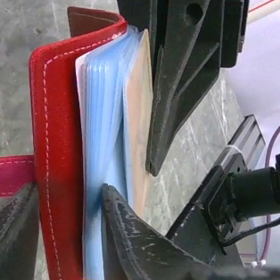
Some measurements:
**Estimate the distance from the camera to the blue pocket sheets located at (103,152). (in mm) Number only.**
138

**Estimate the distance from the camera to pixel (216,131). (in mm) Number only.**
607

**Estimate the distance from the camera to pixel (37,93). (in mm) Number only.**
118

**Estimate the distance from the camera to the red cover located at (61,152). (in mm) Number only.**
129

